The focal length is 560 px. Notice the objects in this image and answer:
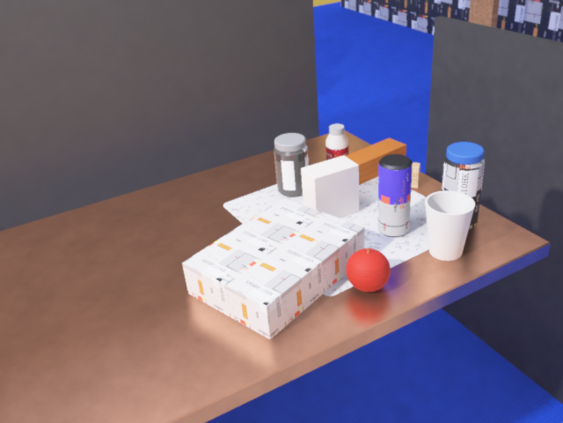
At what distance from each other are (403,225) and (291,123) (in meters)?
0.59

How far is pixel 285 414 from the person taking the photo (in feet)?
4.67

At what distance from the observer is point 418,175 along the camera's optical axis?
106.6 cm

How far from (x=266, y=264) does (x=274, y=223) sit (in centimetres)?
11.1

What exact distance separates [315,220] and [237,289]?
199 mm

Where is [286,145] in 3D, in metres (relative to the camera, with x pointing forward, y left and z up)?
(1.031, -0.009, 0.121)

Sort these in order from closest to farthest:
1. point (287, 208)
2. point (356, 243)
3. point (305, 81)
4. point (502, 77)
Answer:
point (356, 243), point (287, 208), point (502, 77), point (305, 81)

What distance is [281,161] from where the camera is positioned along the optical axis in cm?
104.8

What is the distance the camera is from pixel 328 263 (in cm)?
81.7

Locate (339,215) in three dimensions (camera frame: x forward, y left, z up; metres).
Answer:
(1.005, -0.105, -0.007)

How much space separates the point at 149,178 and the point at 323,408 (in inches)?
28.47

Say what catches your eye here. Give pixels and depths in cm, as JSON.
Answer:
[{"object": "can", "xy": [394, 195], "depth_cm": 89.7}, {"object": "box", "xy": [274, 265], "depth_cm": 80.2}, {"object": "jar", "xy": [464, 173], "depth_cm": 88.2}]

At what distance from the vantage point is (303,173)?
0.98m

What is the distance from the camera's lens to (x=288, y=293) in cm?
76.0

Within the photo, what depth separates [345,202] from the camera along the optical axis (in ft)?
3.27

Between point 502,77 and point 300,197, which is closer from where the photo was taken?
point 300,197

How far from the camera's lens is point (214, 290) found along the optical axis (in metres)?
0.80

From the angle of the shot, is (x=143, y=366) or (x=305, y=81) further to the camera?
(x=305, y=81)
